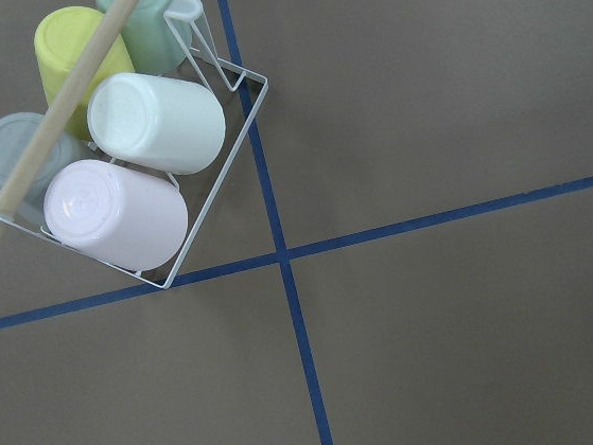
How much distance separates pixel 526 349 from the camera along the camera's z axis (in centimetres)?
43.7

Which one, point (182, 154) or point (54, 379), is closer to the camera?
point (182, 154)

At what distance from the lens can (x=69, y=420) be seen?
16.98 inches

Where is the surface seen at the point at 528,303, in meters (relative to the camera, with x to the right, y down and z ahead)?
(0.207, 0.073, 0.445)

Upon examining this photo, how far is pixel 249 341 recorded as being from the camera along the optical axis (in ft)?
1.453

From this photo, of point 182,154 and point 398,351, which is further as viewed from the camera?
point 398,351

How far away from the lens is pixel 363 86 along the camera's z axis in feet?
1.619

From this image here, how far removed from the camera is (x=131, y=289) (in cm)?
45.5

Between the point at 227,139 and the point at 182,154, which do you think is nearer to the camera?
the point at 182,154

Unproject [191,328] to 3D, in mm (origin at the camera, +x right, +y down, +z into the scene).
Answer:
(-95, 97, 446)

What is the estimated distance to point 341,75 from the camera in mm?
497

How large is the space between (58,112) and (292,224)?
0.742 feet

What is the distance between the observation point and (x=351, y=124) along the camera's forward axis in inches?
19.11

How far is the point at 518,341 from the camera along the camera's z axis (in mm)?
438

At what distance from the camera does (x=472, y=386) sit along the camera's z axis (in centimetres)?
43.1

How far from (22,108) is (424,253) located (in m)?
0.425

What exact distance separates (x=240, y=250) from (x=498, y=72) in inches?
12.13

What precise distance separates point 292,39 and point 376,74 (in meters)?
0.093

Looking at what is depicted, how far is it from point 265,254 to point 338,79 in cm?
19.0

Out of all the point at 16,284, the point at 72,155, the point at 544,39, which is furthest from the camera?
the point at 544,39

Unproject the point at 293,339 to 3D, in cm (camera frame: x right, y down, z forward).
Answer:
(-0.3, 10.5, 44.3)

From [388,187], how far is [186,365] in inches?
9.80

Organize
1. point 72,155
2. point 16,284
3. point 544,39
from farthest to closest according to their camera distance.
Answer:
point 544,39 → point 16,284 → point 72,155
